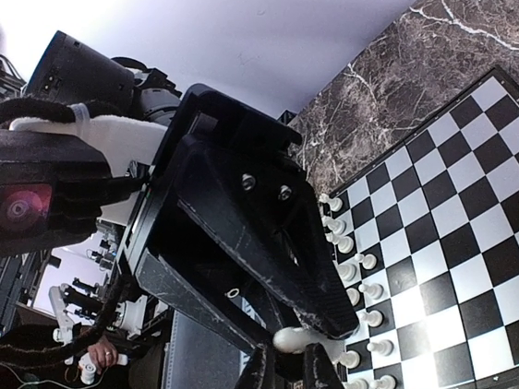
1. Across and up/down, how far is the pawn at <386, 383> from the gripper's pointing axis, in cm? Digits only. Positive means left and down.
-8.5, 15.7
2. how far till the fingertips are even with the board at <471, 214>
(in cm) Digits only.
15.0
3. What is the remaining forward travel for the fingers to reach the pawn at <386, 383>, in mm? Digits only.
78
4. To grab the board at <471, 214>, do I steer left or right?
right
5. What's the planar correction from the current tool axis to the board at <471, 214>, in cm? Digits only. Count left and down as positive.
-15.8, 3.0
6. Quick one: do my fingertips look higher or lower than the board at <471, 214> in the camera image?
lower
